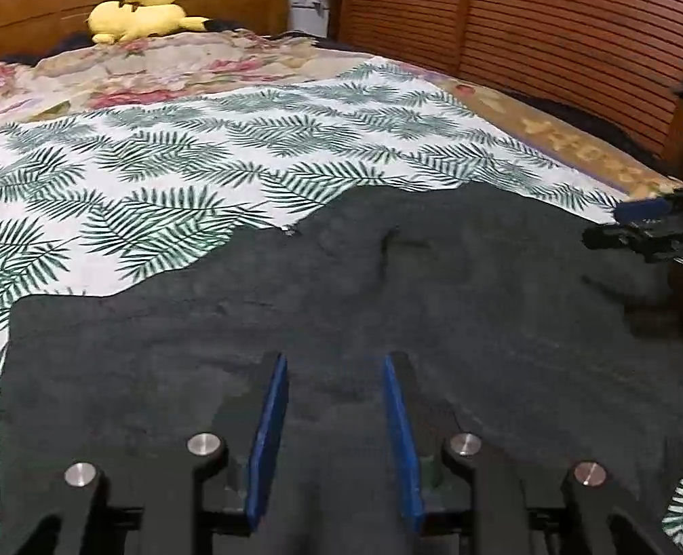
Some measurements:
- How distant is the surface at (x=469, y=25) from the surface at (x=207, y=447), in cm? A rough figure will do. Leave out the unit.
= 125
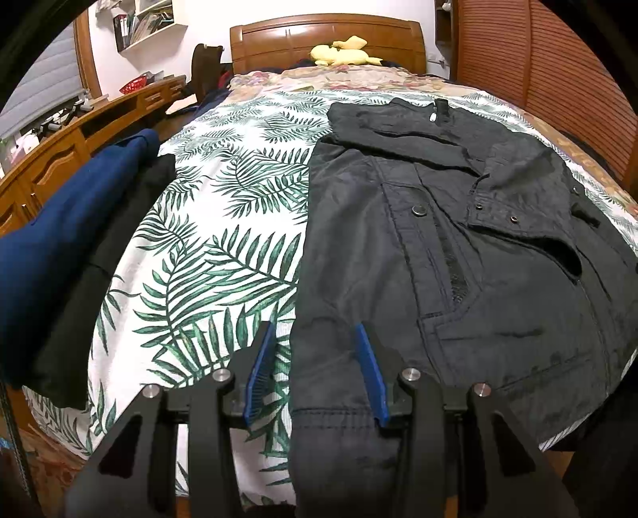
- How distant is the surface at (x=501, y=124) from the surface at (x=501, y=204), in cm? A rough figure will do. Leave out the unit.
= 49
